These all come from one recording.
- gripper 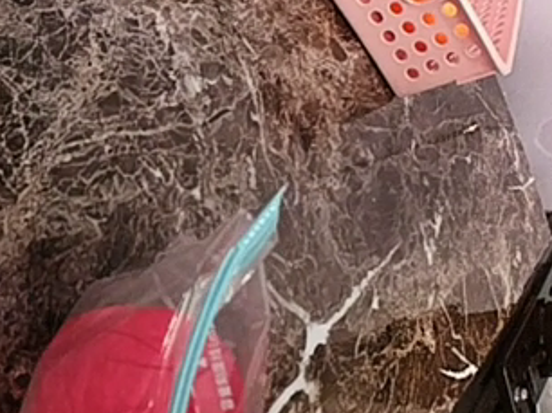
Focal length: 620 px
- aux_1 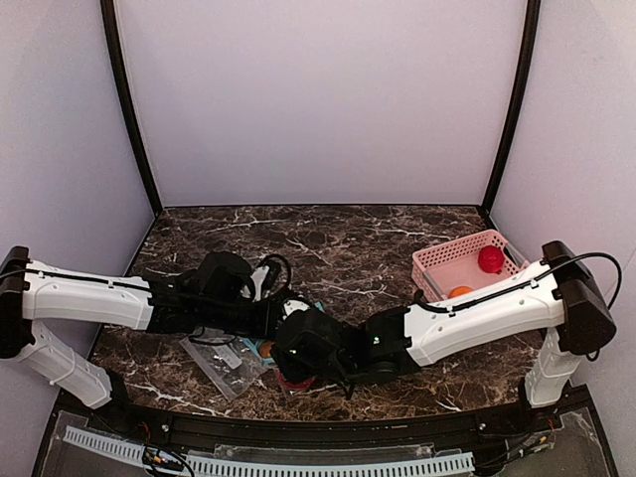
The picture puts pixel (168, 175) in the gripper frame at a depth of 252 millimetres.
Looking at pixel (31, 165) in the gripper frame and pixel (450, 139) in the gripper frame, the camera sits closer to pixel (31, 165) in the gripper frame.
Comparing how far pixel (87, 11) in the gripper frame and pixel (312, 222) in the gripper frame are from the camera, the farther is pixel (312, 222) in the gripper frame.
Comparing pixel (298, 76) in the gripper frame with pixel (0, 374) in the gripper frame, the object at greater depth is pixel (298, 76) in the gripper frame.
